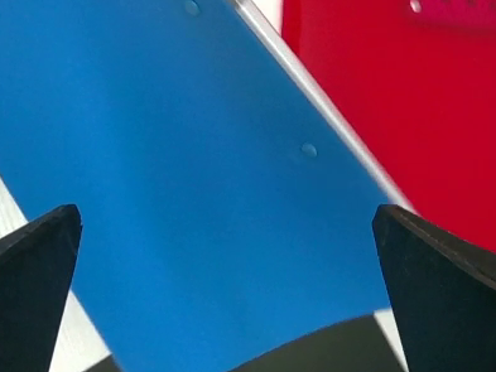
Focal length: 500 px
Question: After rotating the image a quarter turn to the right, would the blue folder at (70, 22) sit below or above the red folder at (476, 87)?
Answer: above

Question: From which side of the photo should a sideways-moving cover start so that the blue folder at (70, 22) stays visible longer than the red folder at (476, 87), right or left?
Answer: right

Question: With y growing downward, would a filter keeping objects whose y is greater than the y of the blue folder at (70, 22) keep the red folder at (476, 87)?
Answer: yes

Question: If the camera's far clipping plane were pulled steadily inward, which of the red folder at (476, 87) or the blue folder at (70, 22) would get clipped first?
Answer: the red folder

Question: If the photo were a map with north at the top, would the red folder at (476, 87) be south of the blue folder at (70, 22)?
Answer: yes

